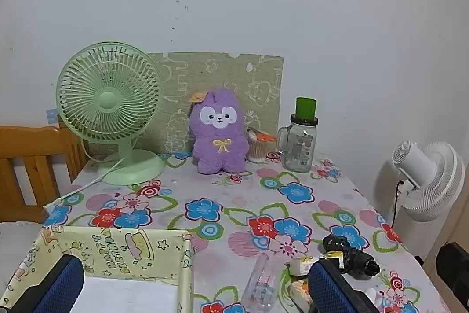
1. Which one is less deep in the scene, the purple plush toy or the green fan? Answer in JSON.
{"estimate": "green fan"}
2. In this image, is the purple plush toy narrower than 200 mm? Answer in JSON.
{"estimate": true}
